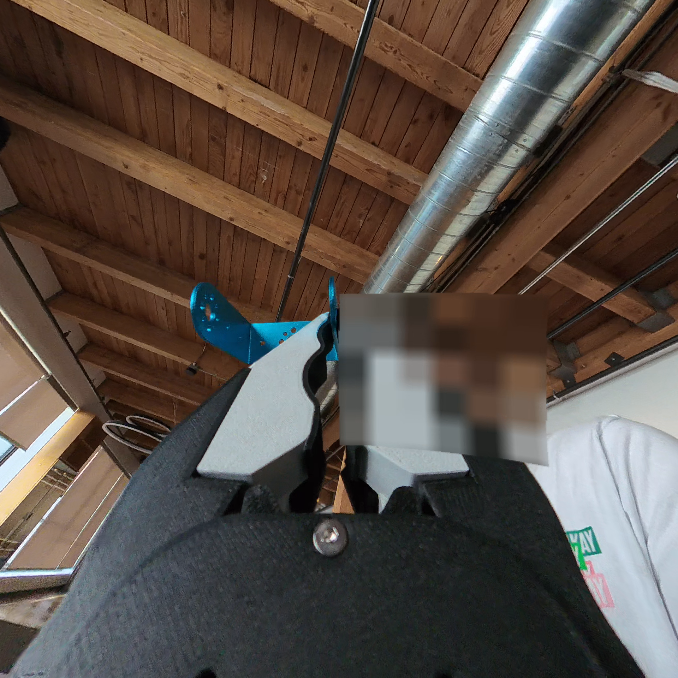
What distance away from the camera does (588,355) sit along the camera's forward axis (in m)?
2.456

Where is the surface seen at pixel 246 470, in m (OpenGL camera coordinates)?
(-0.021, -0.030, -0.065)

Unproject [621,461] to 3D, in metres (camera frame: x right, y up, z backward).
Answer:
(0.278, -0.120, -0.281)

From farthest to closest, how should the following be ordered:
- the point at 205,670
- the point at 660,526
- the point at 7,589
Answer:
the point at 7,589, the point at 660,526, the point at 205,670

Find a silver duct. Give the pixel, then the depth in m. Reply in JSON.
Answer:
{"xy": [477, 147], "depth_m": 1.236}

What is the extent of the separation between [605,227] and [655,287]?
0.665m

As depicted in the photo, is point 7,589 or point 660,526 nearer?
point 660,526

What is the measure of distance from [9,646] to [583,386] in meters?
3.214

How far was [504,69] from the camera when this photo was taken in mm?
1100

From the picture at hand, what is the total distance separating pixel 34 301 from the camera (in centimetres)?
340.7

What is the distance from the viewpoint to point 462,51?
151.3 cm

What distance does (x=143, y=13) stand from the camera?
5.514ft

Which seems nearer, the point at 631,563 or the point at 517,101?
the point at 631,563

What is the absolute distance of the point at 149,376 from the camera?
4661mm

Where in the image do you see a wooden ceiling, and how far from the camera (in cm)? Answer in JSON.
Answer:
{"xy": [183, 154], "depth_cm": 220.5}

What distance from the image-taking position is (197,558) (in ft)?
0.156

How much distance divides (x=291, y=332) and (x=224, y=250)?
295.8 cm

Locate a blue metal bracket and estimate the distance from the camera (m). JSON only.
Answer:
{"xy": [235, 326], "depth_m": 0.137}

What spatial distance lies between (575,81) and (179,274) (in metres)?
3.331

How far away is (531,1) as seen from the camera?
1.018 metres
